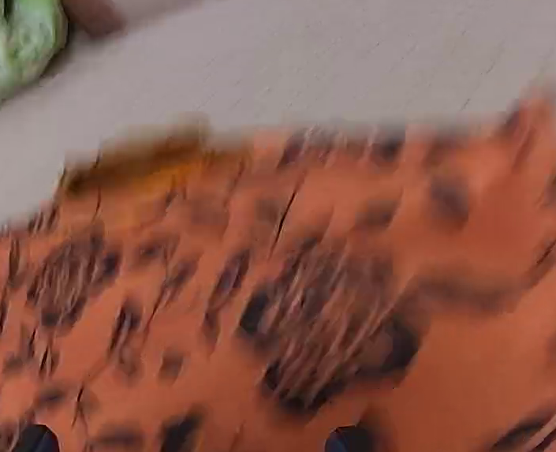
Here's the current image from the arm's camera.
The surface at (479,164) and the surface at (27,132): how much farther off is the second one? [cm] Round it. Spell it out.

Twenty-eight centimetres.

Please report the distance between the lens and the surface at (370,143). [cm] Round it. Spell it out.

Twenty-six centimetres.

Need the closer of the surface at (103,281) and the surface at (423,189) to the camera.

The surface at (423,189).

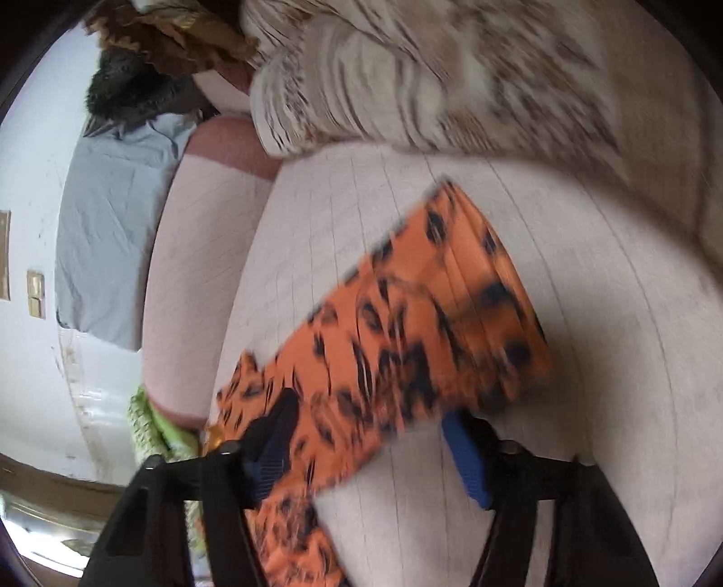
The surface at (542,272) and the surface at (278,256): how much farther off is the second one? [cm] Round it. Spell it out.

Twenty-one centimetres.

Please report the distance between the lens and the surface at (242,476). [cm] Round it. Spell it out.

Seven centimetres.

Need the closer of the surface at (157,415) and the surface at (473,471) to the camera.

The surface at (473,471).

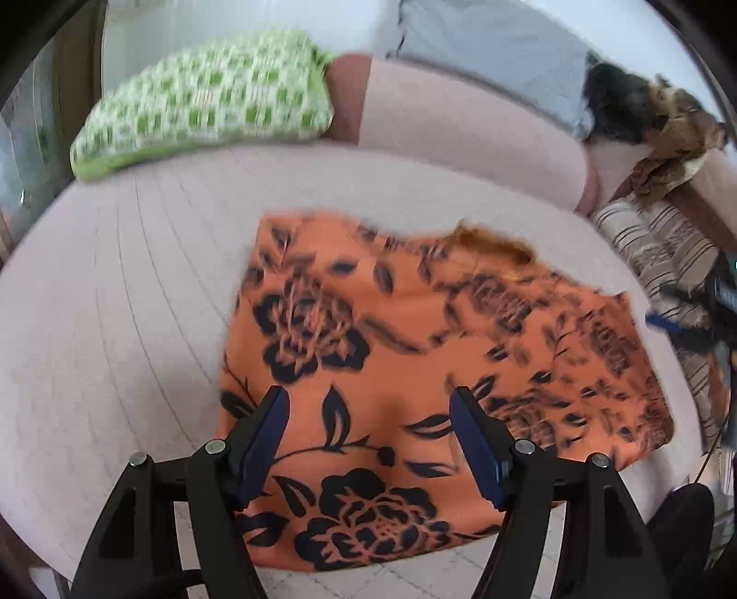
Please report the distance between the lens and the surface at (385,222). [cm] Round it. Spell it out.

Thirty-two centimetres.

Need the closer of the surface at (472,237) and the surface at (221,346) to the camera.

The surface at (221,346).

